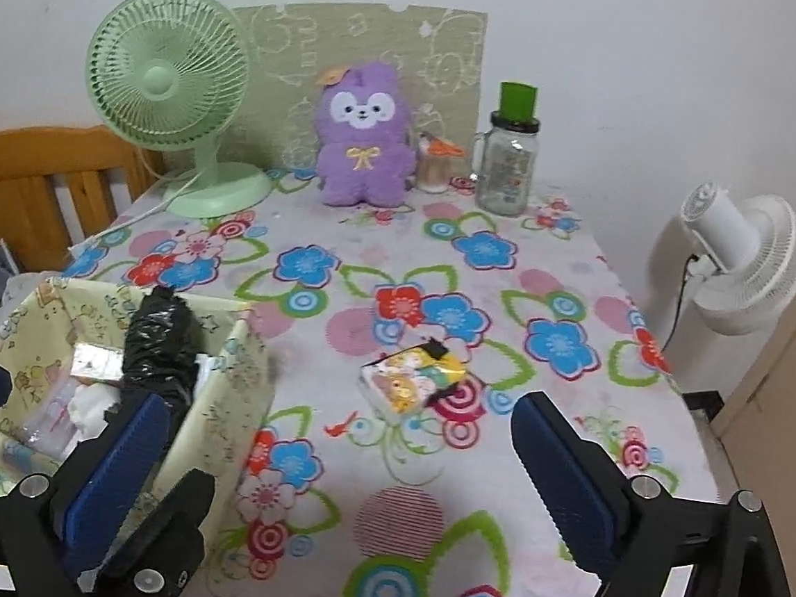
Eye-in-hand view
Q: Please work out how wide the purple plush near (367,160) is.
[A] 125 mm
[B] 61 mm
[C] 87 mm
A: A
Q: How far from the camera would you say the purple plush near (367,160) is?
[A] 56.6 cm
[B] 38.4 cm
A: A
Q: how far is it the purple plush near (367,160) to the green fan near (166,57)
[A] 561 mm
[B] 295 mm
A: B
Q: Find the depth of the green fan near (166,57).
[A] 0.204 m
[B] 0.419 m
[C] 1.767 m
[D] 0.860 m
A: B
